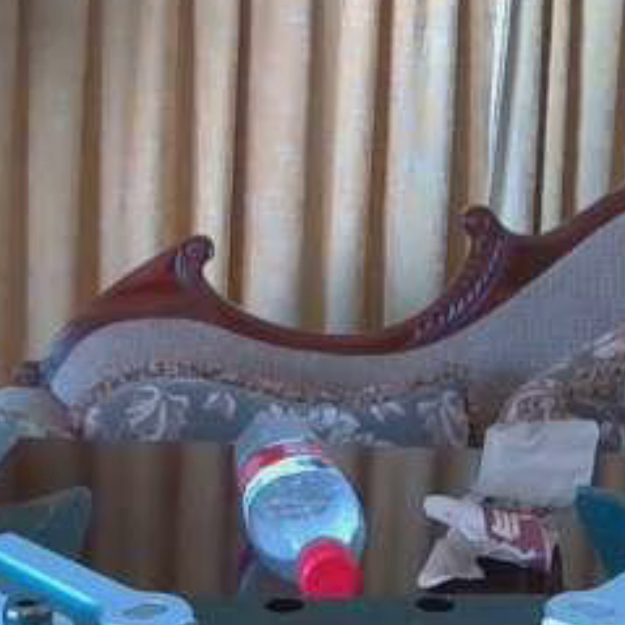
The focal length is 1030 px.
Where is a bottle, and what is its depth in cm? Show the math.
Position in the image: (299, 506)
Edges: (245, 514), (353, 496)
Apparent size = √((353 - 245)² + (514 - 496)²) = 109 px
Physical size ≈ 6.6 cm
Depth = focal length · physical size / apparent size = 1030 · 6.6 / 109 = 62.4 cm
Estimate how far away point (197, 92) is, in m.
2.524
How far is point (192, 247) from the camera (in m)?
1.991
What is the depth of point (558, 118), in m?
2.577
